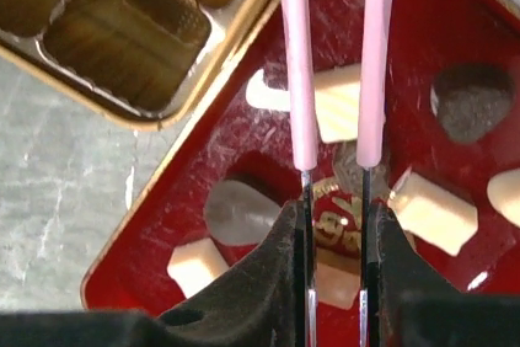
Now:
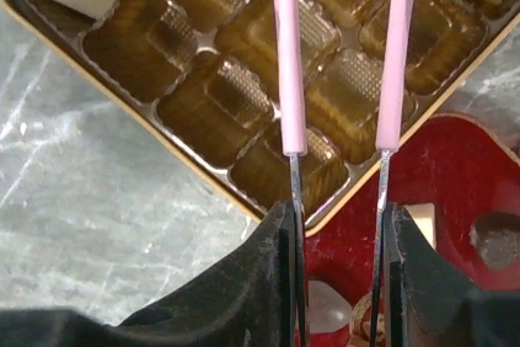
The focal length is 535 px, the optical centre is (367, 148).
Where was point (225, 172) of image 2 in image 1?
[35, 44]
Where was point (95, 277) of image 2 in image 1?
out of view
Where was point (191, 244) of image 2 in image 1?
[75, 150]
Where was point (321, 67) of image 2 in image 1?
out of view
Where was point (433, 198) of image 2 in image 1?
hidden
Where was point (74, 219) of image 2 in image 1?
out of view
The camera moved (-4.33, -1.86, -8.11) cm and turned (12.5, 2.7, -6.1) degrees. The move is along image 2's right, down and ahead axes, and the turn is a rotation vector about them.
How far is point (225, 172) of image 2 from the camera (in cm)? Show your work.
In image 1: (35, 44)
Lens distortion: small
Without the rotation = (35, 44) rotated by (-12.5, -2.7, 6.1) degrees = (15, 124)
Shift in x = 15 - 225 = -210 px
Pixels from centre = 15 - 367 = -352 px
Depth = (focal length * move right - pixels from centre * move ahead) / shift = (535 * (-4.33) - (-352) * (-8.11)) / (-210) = (-2316.55 - 2854.72) / (-210) = -5171.27 / (-210) = 24.6 cm
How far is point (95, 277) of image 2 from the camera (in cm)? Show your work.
In image 1: out of view, so can't triangulate
Depth by eye ≈ 31.9 cm
